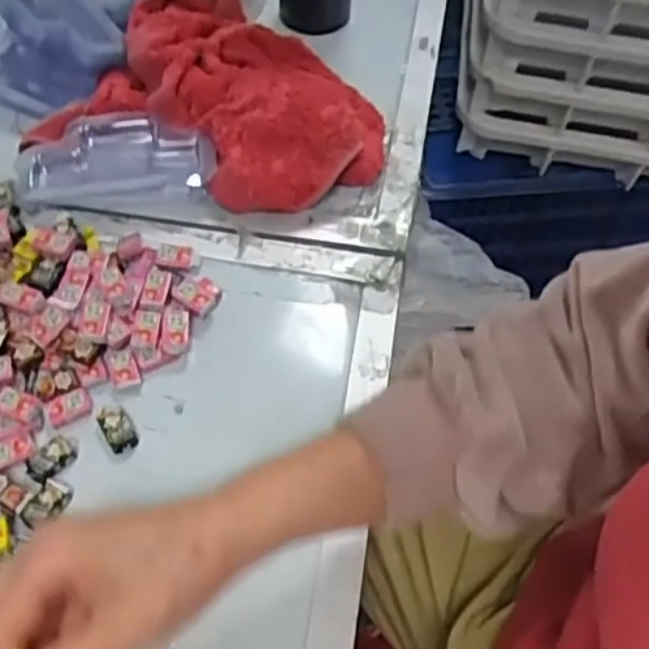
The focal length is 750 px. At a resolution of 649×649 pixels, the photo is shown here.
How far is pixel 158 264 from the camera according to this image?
1.648 ft

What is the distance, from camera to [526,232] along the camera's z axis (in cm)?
96.5

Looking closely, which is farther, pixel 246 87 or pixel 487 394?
pixel 246 87

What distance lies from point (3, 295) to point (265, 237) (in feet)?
0.59

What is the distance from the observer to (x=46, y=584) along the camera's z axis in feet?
0.96

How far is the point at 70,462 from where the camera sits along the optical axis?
1.409 feet

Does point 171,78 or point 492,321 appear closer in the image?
point 492,321

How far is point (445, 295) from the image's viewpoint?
0.61m

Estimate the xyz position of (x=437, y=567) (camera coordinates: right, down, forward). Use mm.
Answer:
(74, 160, 493)

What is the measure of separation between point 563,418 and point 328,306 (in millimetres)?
196

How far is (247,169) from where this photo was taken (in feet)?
1.70

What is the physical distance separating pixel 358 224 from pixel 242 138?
0.333 ft

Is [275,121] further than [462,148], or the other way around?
[462,148]

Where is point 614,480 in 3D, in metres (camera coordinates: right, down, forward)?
(0.136, 0.073, 0.358)

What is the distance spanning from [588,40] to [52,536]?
683 millimetres

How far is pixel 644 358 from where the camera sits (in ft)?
1.05

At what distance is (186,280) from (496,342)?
22.2cm

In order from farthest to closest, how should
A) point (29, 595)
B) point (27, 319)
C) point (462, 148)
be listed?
point (462, 148) > point (27, 319) > point (29, 595)

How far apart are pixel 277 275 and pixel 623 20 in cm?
45.5

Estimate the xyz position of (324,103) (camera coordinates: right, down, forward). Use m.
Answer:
(0.000, -0.155, 0.527)

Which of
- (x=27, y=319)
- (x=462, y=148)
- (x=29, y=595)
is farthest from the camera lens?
(x=462, y=148)

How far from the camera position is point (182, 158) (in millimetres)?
548

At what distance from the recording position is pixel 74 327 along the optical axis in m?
0.46
